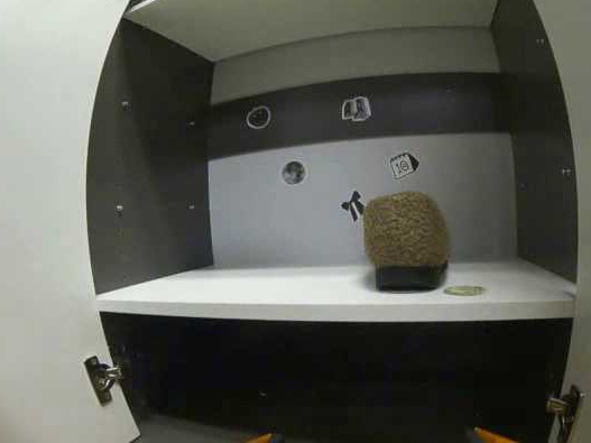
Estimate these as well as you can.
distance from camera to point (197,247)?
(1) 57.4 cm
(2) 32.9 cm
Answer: 1
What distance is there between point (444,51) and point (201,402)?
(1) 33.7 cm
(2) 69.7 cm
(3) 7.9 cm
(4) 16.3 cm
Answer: 2
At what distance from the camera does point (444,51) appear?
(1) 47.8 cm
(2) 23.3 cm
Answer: 1
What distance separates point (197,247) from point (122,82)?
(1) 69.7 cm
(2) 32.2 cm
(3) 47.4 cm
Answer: 2
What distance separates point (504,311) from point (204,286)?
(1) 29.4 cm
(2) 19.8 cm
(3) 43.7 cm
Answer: 1
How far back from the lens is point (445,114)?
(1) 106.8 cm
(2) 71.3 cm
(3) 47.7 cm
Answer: 3
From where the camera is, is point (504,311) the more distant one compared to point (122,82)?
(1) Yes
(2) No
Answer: 2
